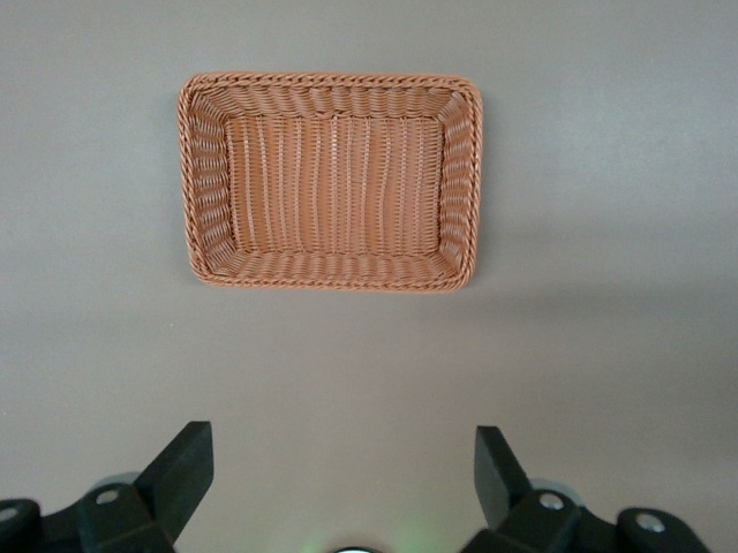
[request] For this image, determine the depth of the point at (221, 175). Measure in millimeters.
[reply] That's 567 millimeters.
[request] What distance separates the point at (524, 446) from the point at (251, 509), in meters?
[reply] 0.417 meters
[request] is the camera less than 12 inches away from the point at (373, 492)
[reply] Nope.
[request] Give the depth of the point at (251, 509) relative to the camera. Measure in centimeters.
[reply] Around 67.4 centimeters.
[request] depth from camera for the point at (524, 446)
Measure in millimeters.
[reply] I'd say 641 millimeters.
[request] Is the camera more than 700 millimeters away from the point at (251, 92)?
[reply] Nope.
